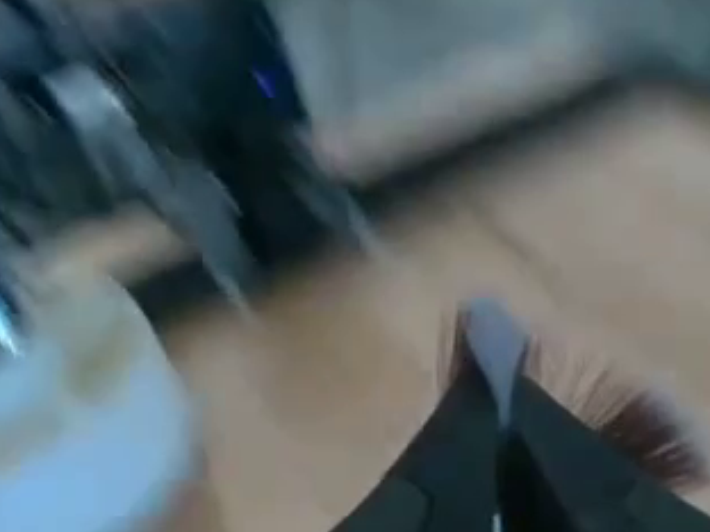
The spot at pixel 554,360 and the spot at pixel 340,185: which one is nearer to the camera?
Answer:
The spot at pixel 554,360 is in front.
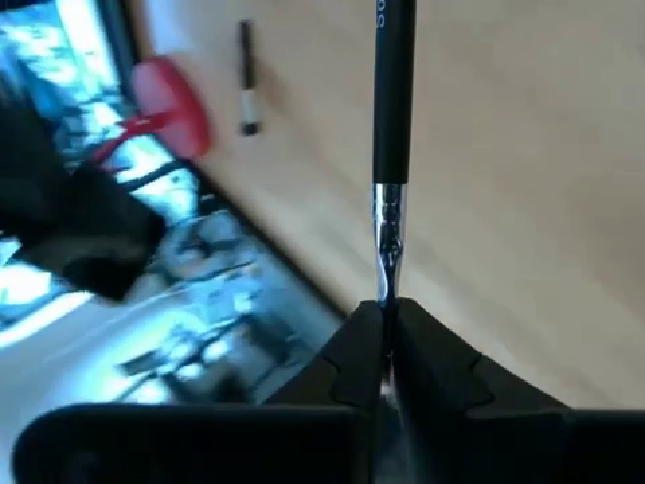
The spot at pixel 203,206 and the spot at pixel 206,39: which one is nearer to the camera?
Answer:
The spot at pixel 206,39 is in front.
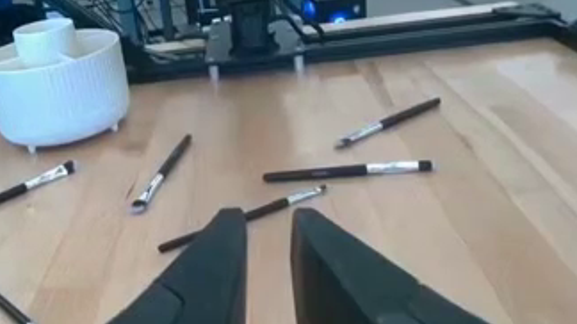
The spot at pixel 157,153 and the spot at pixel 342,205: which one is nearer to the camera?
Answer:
The spot at pixel 342,205 is in front.
